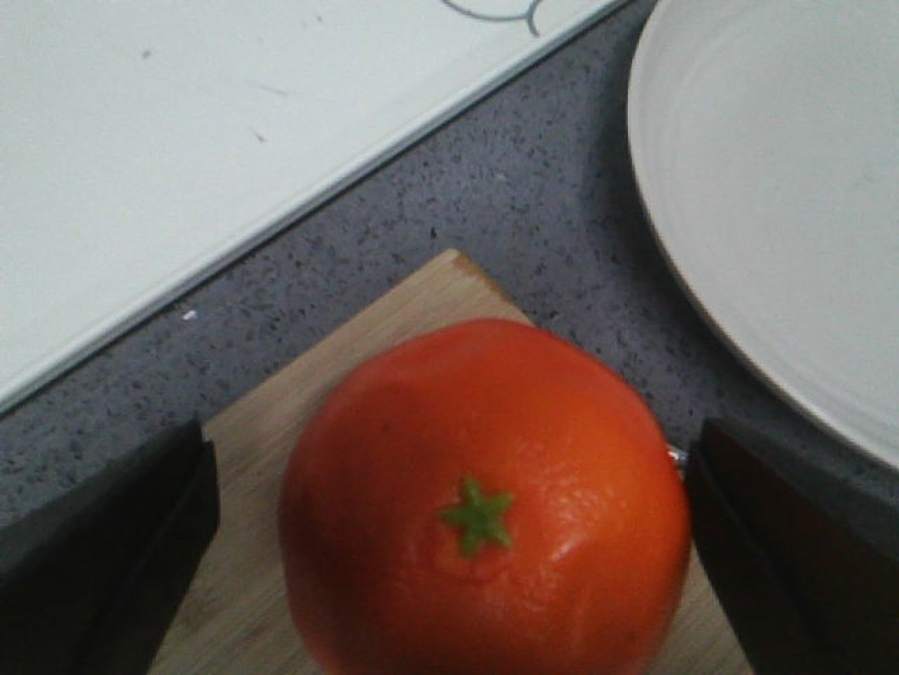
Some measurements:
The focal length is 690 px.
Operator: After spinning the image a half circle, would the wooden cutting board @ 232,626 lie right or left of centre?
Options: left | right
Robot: right
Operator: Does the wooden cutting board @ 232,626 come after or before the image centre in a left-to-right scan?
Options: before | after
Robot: before
